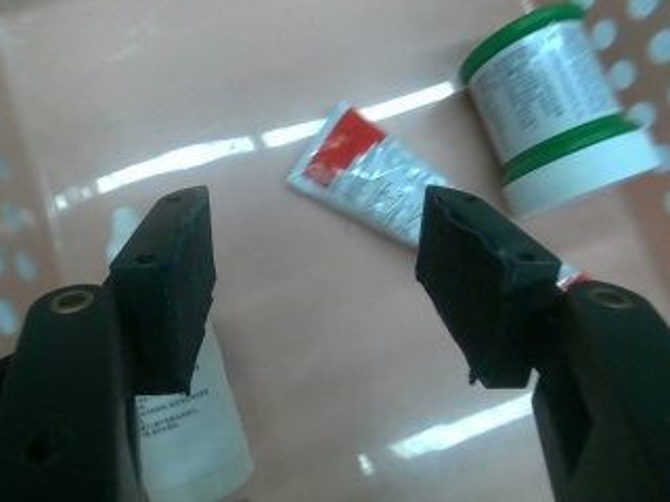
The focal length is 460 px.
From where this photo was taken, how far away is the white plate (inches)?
white plate not visible
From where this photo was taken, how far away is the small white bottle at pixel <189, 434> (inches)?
4.5
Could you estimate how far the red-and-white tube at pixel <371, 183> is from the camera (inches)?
6.0
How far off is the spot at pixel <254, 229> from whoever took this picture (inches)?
6.0
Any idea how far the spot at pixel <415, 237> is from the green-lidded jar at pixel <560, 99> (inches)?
2.2
